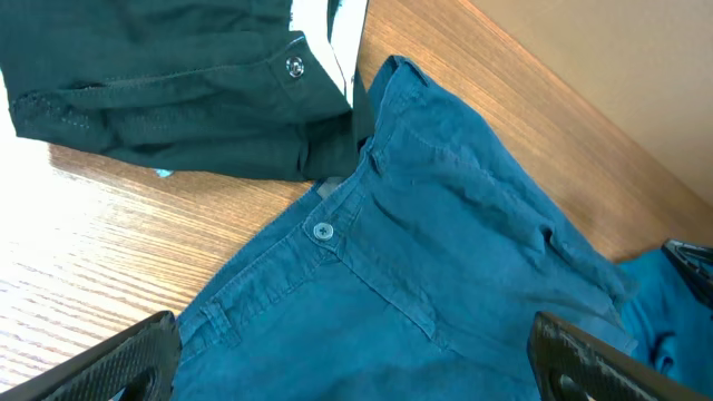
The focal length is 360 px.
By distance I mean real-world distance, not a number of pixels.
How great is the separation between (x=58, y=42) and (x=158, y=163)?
8.5 centimetres

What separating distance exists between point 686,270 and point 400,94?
1.413ft

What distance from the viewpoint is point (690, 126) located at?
62.2cm

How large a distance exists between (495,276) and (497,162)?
0.420 feet

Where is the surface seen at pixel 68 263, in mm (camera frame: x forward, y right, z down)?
(242, -196, 42)

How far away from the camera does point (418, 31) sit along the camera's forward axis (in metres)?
0.460

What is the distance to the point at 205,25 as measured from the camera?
0.880 feet

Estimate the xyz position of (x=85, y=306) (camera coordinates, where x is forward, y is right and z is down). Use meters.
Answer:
(0.242, -0.184, 0.071)

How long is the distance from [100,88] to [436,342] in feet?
1.094

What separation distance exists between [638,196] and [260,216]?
2.268ft

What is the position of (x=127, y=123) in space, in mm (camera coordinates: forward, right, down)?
(223, -143, -49)

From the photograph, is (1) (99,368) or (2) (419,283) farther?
(2) (419,283)

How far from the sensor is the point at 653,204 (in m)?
0.676

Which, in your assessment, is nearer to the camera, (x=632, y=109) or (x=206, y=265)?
(x=206, y=265)

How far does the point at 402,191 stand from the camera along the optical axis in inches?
14.62

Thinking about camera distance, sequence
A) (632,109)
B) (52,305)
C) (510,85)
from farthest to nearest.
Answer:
(632,109)
(510,85)
(52,305)

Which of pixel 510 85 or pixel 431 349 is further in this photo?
pixel 510 85

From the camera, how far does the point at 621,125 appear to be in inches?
26.11

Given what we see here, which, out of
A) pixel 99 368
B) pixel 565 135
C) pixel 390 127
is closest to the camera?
pixel 99 368

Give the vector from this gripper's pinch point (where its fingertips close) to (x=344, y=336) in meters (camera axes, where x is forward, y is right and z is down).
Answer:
(0.220, -0.010, 0.085)

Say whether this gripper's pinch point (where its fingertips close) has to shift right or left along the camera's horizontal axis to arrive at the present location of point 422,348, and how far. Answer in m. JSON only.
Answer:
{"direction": "right", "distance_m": 0.063}

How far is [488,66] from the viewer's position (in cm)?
51.7

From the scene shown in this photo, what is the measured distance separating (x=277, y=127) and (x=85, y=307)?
0.183m

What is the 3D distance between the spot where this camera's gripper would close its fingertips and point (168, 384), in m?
0.049

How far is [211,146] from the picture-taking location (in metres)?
0.258

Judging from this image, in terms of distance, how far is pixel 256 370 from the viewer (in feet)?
0.923

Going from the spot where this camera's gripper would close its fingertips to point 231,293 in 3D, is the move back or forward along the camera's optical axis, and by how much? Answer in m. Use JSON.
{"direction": "forward", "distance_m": 0.190}
